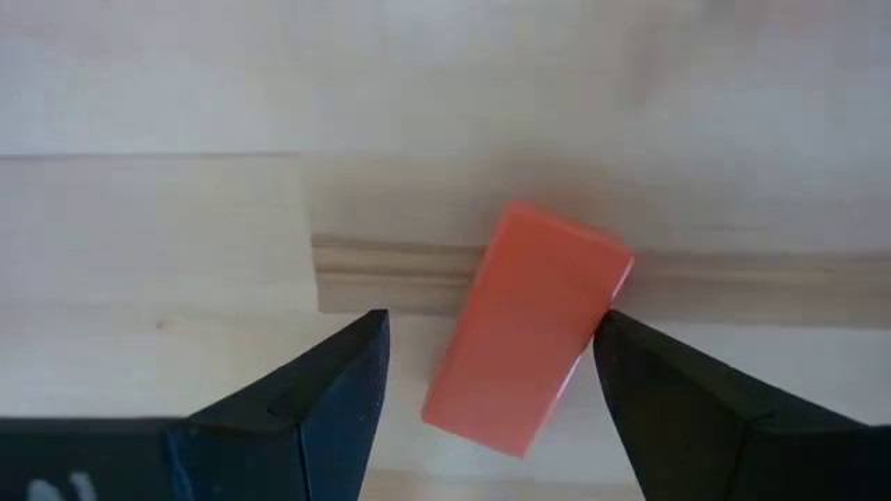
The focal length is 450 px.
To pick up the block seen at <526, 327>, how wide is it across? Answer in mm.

About 30 millimetres across.

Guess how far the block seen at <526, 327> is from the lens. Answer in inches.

Looks like 4.2 inches.

